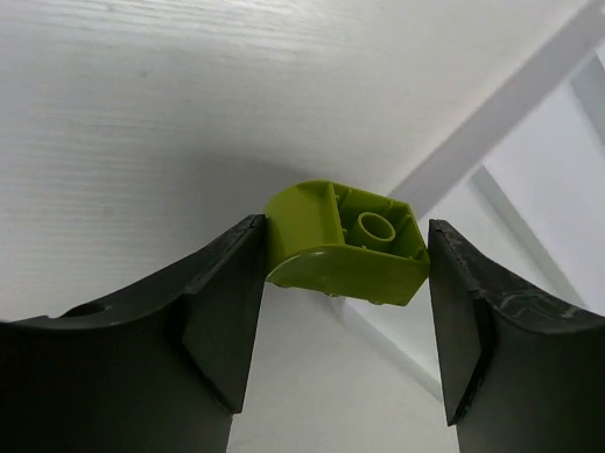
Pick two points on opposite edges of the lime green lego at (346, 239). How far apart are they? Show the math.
Actual size ≈ 3.5 cm
Edges: (337, 293), (356, 189)
Size in the image = √((356 - 337)² + (293 - 189)²) = 106 px
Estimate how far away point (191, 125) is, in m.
0.203
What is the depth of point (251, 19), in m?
0.198
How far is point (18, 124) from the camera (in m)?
0.181
